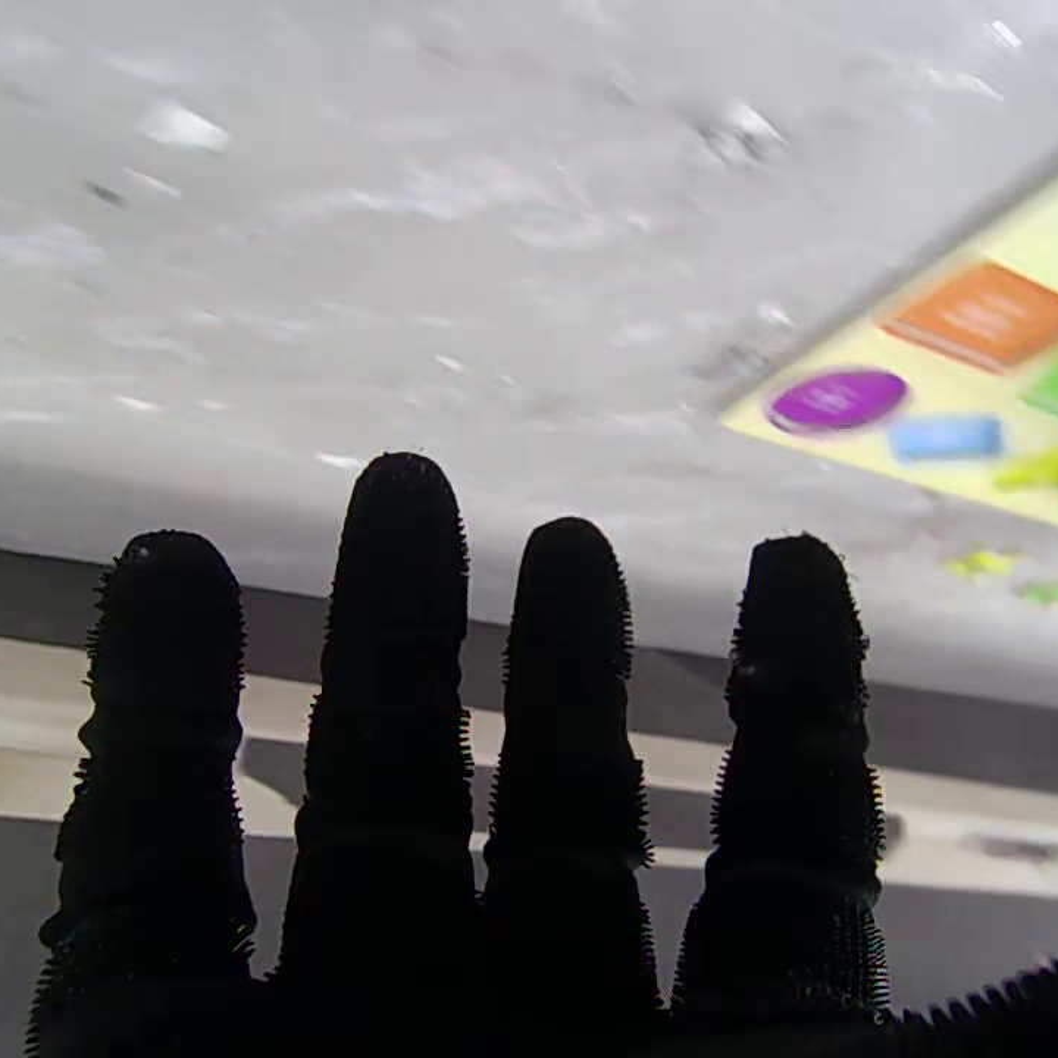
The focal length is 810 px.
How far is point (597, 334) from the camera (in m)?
0.26
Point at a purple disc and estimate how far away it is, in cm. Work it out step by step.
Pixel: (833, 401)
Edge pixels: (769, 411), (907, 391)
Size in pixels = sqrt((907 - 769)**2 + (411 - 391)**2) = 139 px
True size ~ 4.8 cm
Depth = focal length * true size / size in pixels = 810 * 4.8 / 139 = 28.0 cm
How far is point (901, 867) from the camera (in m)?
0.73
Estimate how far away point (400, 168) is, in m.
0.20
